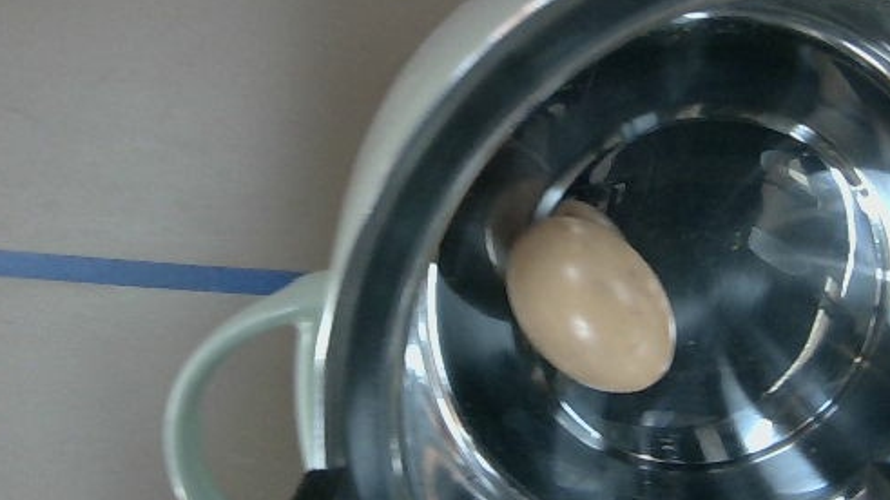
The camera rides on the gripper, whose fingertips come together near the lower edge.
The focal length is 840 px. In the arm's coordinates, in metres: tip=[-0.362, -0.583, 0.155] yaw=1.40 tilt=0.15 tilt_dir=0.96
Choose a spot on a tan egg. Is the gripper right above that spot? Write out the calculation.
Tan egg: pixel (590, 303)
Going straight down, the gripper lands at: (538, 328)
Gap right in the picture: about 0.015 m
Gap up in the picture: about 0.009 m
Picture right, in the arm's axes = (cos(yaw), sin(yaw)) = (cos(1.40), sin(1.40)) = (0.170, 0.985)
Picture up, in the arm's axes = (-sin(yaw), cos(yaw)) = (-0.985, 0.170)
Move = gap right * picture right + gap up * picture up = 0.015 * (0.170, 0.985) + 0.009 * (-0.985, 0.170) = (-0.006, 0.016) m
Goal = tip + move = (-0.362, -0.583) + (-0.006, 0.016) = (-0.368, -0.567) m
Length of the move = sqrt((-0.006)^2 + 0.016^2) = 0.017 m
Lined up (within 0.02 m)? 0.017 < 0.02, so yes
